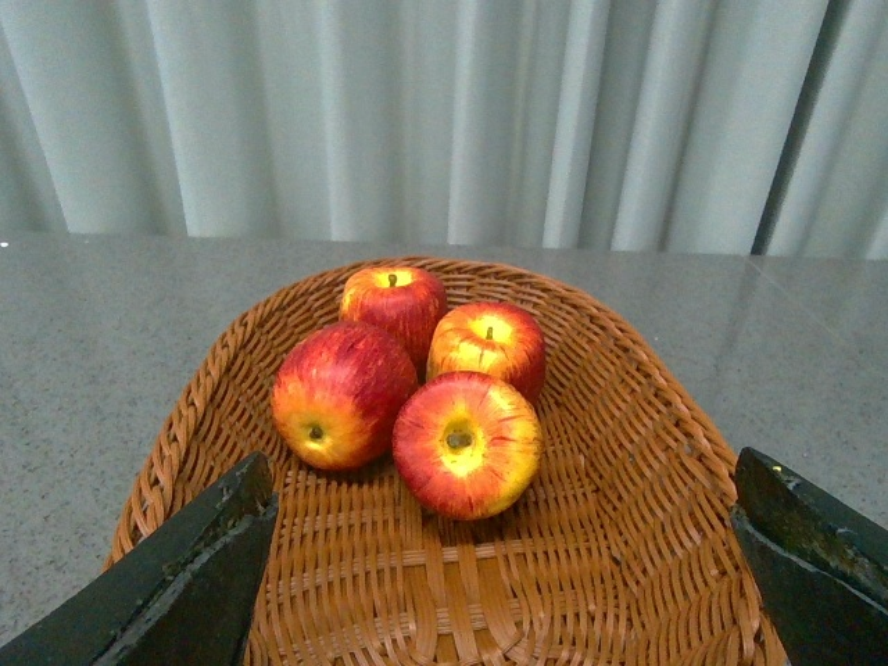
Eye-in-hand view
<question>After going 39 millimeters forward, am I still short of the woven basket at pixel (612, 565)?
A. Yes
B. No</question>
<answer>A</answer>
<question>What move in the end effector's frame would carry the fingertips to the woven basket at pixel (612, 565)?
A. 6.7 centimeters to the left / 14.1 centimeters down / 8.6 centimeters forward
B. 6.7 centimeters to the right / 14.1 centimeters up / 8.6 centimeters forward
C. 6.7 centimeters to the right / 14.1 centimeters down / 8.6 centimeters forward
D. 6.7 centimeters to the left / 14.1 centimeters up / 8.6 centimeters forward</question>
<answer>C</answer>
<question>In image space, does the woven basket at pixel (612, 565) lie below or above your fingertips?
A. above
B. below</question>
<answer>B</answer>
